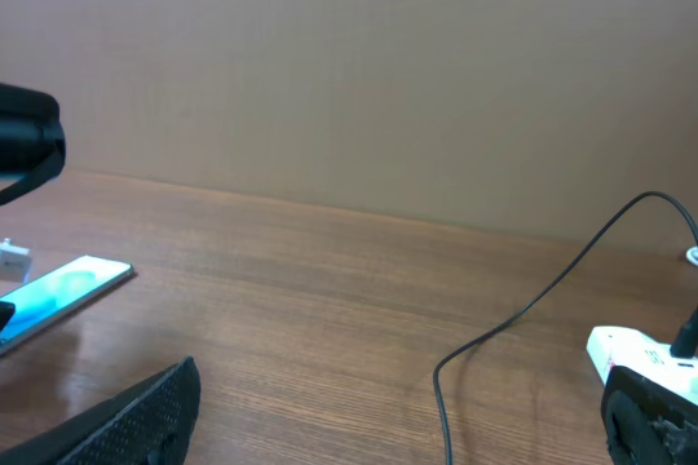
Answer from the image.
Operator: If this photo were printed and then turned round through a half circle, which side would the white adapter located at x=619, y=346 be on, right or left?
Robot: Left.
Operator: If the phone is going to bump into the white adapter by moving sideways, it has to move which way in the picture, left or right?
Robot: Right.
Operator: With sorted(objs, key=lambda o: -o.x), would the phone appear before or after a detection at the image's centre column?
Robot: After.
